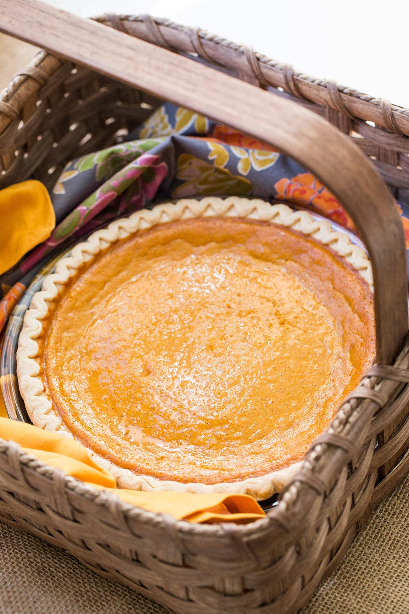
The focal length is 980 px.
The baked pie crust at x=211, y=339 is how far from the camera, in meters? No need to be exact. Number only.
0.65

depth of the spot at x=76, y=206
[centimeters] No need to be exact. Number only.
73

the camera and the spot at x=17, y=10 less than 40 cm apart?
no

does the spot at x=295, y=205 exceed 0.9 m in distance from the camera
no

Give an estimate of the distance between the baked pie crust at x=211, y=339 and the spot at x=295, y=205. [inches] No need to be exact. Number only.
5

